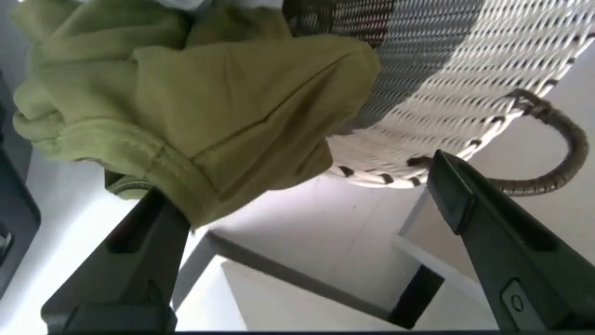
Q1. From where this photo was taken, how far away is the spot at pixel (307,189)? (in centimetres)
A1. 75.2 cm.

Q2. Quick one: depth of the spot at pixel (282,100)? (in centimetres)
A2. 11.6 cm.

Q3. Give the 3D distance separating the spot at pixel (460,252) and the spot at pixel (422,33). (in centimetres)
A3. 62.2 cm.

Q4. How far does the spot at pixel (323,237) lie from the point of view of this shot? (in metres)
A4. 0.830 m.

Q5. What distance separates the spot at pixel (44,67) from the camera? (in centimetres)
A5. 12.4 cm.

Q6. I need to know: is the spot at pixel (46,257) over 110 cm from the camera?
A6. No.

